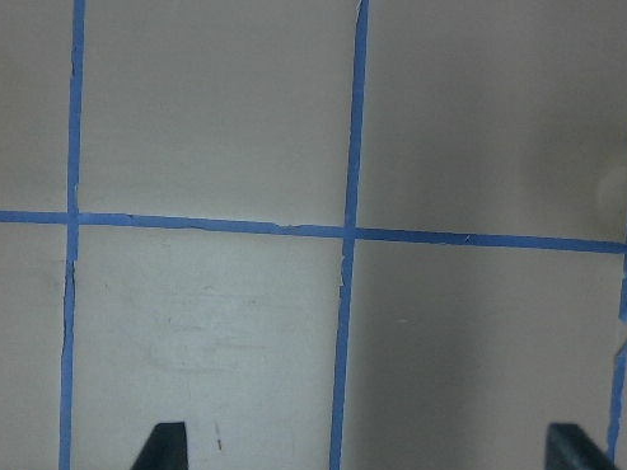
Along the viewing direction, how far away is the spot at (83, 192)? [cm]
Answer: Looks like 50.8 centimetres.
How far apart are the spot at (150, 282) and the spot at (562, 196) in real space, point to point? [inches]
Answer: About 14.2 inches apart.
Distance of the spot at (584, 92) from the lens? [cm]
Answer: Depth: 49.3 centimetres.
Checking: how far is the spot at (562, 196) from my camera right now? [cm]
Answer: It's roughly 50.0 centimetres from the lens.
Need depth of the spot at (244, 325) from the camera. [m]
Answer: Maybe 0.515 metres.
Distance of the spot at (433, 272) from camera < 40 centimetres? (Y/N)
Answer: N
